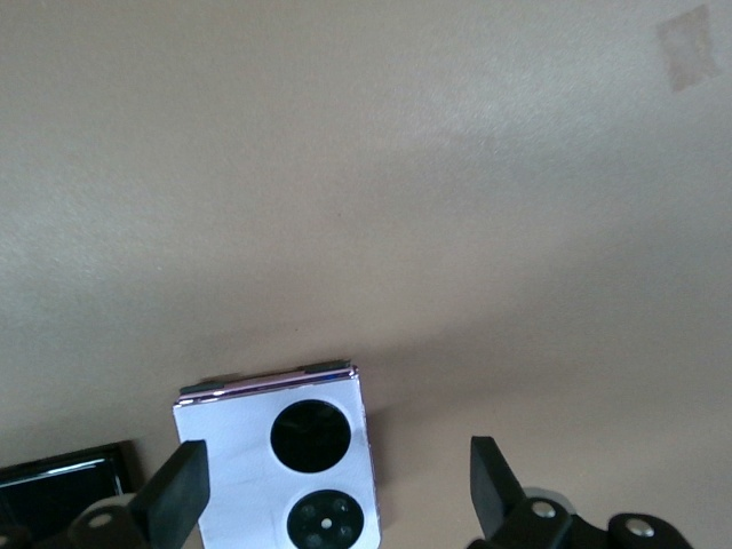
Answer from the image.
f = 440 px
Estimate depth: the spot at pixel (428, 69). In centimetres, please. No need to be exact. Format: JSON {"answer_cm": 18}
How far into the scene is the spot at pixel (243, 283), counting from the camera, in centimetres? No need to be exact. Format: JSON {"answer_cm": 18}
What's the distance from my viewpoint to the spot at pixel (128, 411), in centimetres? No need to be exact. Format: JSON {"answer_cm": 19}
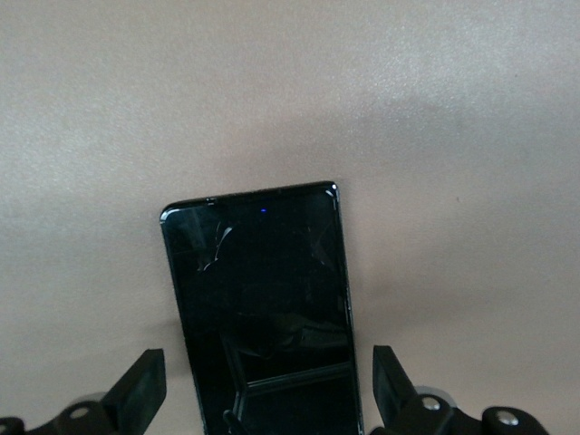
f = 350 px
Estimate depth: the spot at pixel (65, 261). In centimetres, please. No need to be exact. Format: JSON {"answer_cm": 14}
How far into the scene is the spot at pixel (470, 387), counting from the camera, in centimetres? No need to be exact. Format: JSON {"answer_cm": 17}
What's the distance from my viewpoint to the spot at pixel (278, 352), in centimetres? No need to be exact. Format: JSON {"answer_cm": 15}
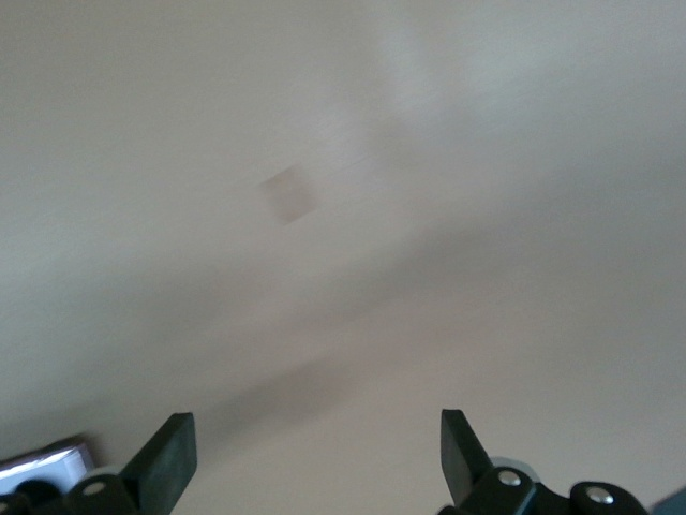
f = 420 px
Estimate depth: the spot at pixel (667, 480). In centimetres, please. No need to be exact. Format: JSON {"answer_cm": 35}
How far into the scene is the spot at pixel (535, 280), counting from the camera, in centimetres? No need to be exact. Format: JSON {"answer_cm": 30}
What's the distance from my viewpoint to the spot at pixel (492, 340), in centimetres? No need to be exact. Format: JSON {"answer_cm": 30}
